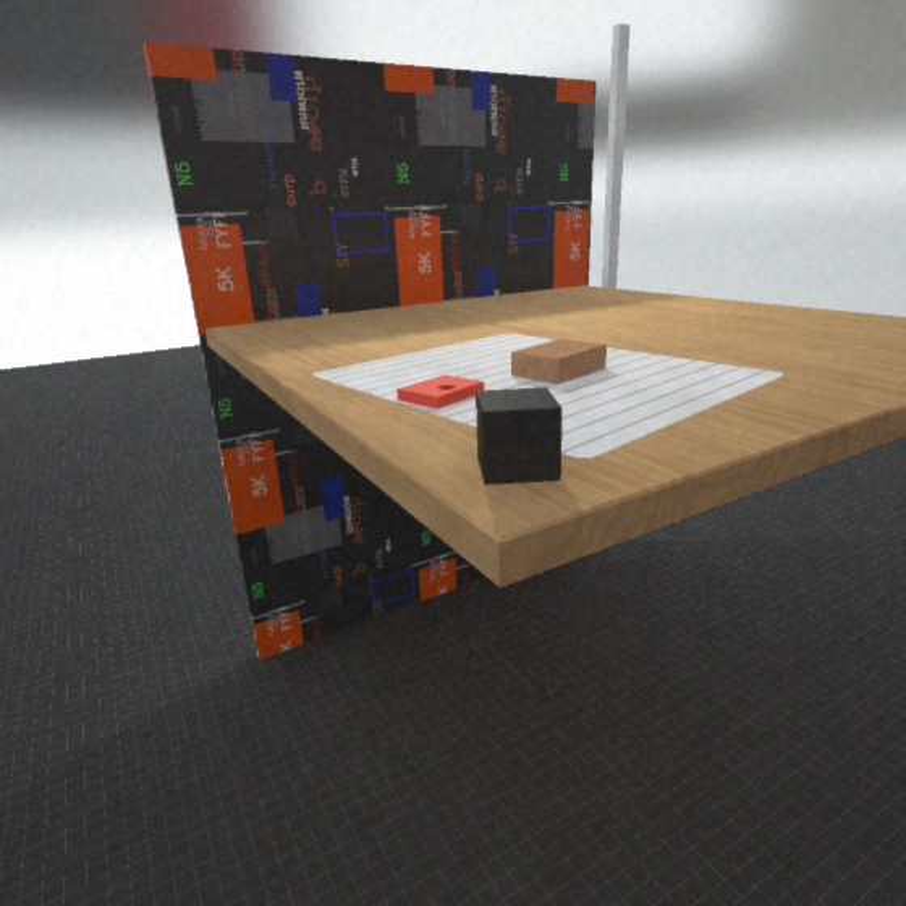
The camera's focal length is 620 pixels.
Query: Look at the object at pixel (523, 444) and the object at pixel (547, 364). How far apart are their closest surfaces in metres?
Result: approx. 0.182 meters
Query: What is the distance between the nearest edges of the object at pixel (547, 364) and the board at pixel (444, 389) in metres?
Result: approx. 0.062 meters
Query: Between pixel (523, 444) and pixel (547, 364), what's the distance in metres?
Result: approx. 0.240 meters
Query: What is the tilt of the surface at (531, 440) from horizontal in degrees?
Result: approx. 90°
